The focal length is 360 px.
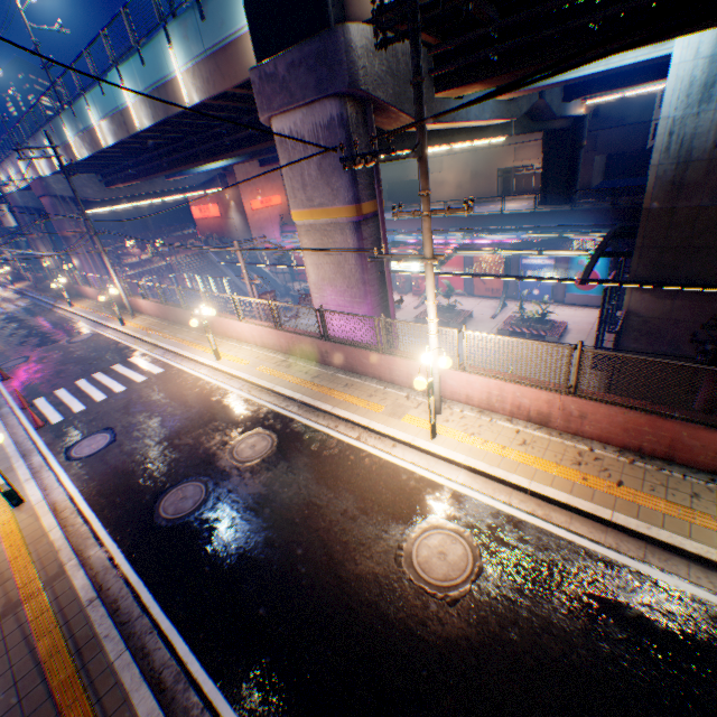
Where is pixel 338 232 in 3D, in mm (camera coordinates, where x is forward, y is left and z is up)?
(11945, 653, 4200)

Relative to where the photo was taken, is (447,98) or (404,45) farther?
(447,98)

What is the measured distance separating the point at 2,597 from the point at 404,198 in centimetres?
6094

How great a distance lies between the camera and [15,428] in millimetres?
12828

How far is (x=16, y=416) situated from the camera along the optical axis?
13672 mm

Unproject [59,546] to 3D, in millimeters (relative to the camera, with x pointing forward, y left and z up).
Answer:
(7656, 6376, -4008)

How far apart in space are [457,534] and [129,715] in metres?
5.56

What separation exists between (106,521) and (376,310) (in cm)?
970

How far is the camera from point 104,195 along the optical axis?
31.5m

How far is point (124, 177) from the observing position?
2856 centimetres

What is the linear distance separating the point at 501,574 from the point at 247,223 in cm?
4438

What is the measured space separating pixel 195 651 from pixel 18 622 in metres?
3.47

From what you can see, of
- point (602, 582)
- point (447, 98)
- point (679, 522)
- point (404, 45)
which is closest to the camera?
point (602, 582)

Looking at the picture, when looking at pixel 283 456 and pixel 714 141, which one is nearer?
pixel 283 456

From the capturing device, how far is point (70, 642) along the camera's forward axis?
19.3 feet

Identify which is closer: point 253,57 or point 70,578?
point 70,578

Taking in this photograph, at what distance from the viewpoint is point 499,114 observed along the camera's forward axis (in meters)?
16.1

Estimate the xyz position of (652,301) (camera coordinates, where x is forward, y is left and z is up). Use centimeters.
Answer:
(1528, -1254, 241)

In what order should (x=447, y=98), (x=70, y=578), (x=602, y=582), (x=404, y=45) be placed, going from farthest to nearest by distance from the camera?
1. (x=447, y=98)
2. (x=404, y=45)
3. (x=70, y=578)
4. (x=602, y=582)

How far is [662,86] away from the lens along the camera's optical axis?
79.0 ft

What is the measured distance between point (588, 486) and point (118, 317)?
26199 millimetres

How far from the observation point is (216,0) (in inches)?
457

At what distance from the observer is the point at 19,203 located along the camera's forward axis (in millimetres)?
37438
